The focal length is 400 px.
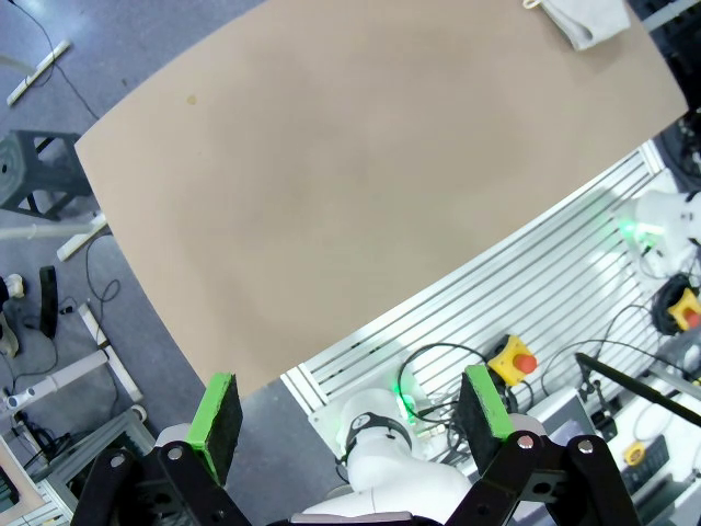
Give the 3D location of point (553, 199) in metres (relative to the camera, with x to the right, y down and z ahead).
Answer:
(0.365, -0.126, 0.638)

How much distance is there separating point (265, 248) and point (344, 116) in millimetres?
256

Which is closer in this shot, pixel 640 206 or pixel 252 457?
pixel 640 206

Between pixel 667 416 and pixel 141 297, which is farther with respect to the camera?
pixel 141 297

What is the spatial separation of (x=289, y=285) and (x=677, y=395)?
104.9 cm

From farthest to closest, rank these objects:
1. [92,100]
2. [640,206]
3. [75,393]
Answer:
[75,393] → [92,100] → [640,206]

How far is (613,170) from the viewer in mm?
761

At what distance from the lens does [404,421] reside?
2.350ft

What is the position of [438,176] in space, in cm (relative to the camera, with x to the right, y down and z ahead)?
(14.9, -15.5, 63.8)

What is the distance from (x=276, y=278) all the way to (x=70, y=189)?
137.9 cm

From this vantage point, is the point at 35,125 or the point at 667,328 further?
the point at 35,125

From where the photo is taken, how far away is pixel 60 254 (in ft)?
5.090

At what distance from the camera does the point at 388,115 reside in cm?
62.9

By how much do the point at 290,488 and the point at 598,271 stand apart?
62.48 inches

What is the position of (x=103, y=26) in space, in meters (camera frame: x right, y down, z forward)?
(-1.236, -1.226, 1.452)

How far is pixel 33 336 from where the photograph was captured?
5.307ft

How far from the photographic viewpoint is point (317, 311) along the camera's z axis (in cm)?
66.1

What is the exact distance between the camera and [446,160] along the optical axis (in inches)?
25.01

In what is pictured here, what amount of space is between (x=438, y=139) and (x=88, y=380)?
1.913 m

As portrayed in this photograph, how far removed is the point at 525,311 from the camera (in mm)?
799

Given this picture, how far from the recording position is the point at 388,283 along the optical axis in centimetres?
65.5

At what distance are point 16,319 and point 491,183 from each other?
7.568 feet

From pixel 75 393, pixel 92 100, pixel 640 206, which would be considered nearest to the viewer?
pixel 640 206
